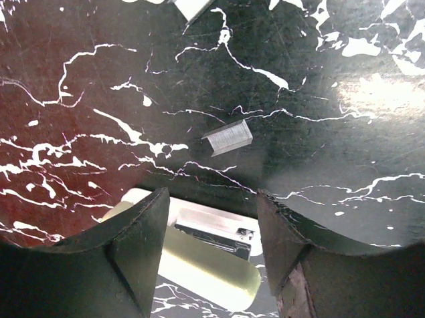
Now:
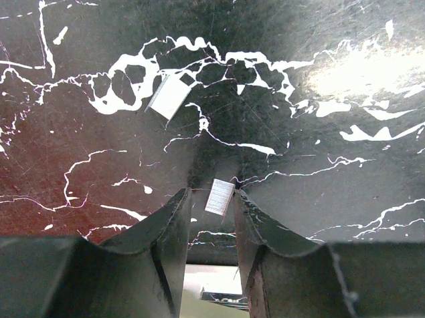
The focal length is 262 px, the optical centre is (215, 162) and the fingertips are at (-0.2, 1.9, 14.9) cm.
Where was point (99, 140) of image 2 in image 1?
[110, 31]
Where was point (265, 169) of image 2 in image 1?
[273, 104]
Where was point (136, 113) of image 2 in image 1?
[157, 7]
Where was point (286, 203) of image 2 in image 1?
[284, 148]
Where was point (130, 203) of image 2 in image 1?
[125, 113]
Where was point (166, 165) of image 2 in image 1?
[174, 76]
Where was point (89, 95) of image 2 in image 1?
out of view
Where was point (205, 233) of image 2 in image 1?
[193, 164]
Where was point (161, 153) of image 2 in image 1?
[171, 62]
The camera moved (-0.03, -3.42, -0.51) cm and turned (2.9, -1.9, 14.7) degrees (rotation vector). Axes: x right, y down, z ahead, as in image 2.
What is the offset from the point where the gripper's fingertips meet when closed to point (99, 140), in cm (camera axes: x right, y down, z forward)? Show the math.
Match in image 1: (110, 31)
Lens distortion: small
With the camera's turn undone = (110, 31) rotated by (-2.9, 1.9, -14.7) degrees = (95, 77)
Shift in y = 77 − 140 = -63 px
Pixels from centre = 77 − 162 = -85 px
Depth = (focal length × move down − pixels from centre × move ahead) ÷ shift = (262 × (-3.42) − (-85) × (-0.51)) ÷ (-63) = (-896.04 − 43.35) ÷ (-63) = -939.39 ÷ (-63) = 14.9 cm
Right of the camera = (x − centre x) × depth ÷ focal length = (99 − 215) × 14.9 ÷ 262 = -6.6 cm
Down from the camera = (y − centre y) × depth ÷ focal length = (140 − 162) × 14.9 ÷ 262 = -1.3 cm
Offset = (right, down, depth) − fingertips = (-6.6, -1.3, 14.9) − (-0.2, 1.9, 14.9) = (-6.4, -3.2, 0.0) cm
Would closing now pinch that exact spot? no
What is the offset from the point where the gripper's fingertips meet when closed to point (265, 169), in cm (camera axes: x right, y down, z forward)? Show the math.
Match in image 1: (273, 104)
Lens distortion: small
With the camera's turn undone = (273, 104) rotated by (-2.9, 1.9, -14.7) degrees = (266, 103)
Shift in y = 103 − 169 = -66 px
Pixels from centre = 103 − 162 = -59 px
Depth = (focal length × move down − pixels from centre × move ahead) ÷ shift = (262 × (-3.42) − (-59) × (-0.51)) ÷ (-66) = (-896.04 − 30.09) ÷ (-66) = -926.13 ÷ (-66) = 14.0 cm
Right of the camera = (x − centre x) × depth ÷ focal length = (265 − 215) × 14.0 ÷ 262 = 2.7 cm
Down from the camera = (y − centre y) × depth ÷ focal length = (169 − 162) × 14.0 ÷ 262 = 0.4 cm
Offset = (right, down, depth) − fingertips = (2.7, 0.4, 14.0) − (-0.2, 1.9, 14.9) = (2.9, -1.5, -0.9) cm
Would closing now pinch that exact spot? maybe
